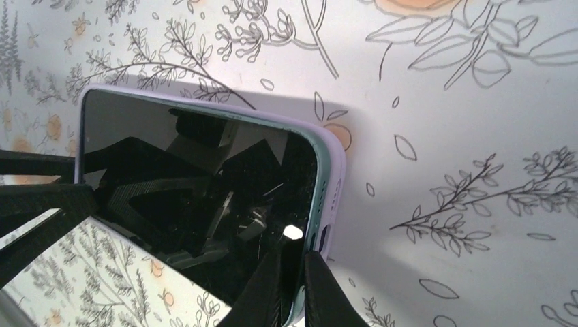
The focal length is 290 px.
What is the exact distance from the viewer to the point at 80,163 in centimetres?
16.5

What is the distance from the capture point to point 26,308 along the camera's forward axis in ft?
0.774

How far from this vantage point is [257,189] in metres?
0.108

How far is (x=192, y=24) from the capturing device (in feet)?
0.434

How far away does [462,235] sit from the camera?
0.087 m

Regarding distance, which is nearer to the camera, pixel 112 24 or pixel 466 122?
pixel 466 122

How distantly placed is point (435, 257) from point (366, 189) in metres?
0.030

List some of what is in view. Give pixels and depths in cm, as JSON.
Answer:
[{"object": "phone", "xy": [204, 191], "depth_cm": 12.1}]

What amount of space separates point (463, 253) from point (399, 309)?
0.028 m

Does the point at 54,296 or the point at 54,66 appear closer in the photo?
the point at 54,66

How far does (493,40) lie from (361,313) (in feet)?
0.313

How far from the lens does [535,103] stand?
0.252 feet

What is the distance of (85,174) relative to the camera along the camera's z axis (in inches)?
6.44

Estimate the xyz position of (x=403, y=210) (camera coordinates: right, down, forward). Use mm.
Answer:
(37, 14, 94)

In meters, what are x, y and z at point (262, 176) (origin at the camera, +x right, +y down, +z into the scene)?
(-0.010, 0.004, 0.106)

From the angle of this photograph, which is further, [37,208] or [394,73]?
[37,208]

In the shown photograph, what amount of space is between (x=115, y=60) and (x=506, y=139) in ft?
0.601

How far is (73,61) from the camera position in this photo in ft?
0.593
